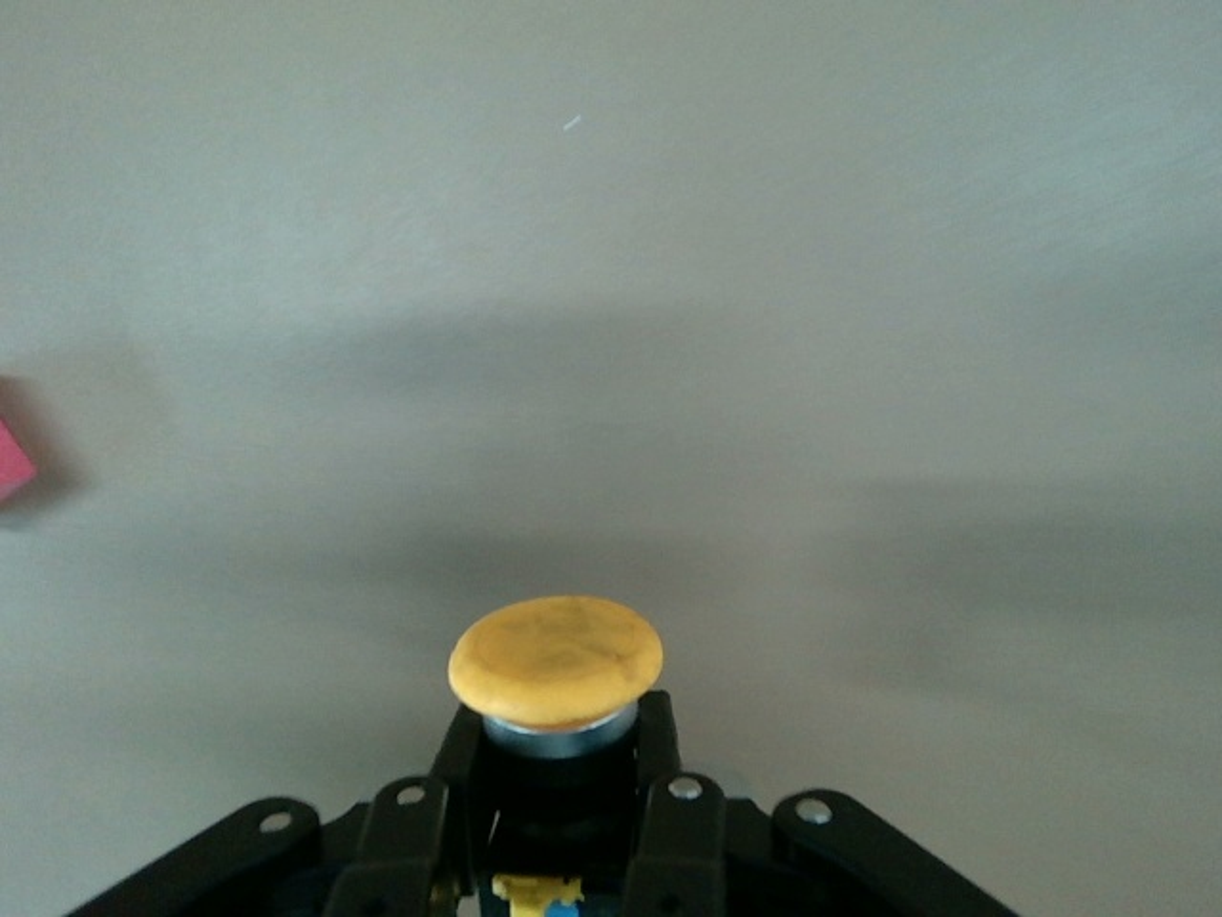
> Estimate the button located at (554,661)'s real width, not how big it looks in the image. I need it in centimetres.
Close to 4.0 cm.
